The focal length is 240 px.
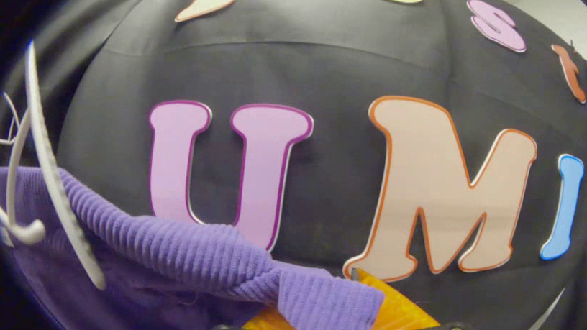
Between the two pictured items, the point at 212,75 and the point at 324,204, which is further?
the point at 212,75

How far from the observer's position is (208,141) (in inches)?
13.83

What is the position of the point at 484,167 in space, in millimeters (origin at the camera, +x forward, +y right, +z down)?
(269, 294, 0)

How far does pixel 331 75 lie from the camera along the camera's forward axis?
1.054ft

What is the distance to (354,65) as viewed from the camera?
31.7 cm

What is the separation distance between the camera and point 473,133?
11.06 inches

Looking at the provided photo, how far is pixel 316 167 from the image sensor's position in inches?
12.62

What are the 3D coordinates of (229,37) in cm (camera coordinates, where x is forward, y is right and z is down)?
(36.4, -13.5, -27.3)

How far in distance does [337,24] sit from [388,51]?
0.108m

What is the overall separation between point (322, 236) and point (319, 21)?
0.413 meters

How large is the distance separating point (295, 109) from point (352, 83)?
3.74 inches

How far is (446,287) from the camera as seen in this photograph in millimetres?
285

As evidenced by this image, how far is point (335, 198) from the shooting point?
0.314 m

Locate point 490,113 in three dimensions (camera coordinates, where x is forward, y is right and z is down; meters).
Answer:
(0.283, 0.333, -0.111)

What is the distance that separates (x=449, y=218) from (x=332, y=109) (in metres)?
0.255

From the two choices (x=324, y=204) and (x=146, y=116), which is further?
(x=146, y=116)

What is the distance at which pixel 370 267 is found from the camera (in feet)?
0.961

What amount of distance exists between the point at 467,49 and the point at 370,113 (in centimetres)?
31.1

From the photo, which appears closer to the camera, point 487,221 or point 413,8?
point 487,221

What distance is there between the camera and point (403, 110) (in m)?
0.268

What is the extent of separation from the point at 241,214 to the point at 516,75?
64.7 centimetres
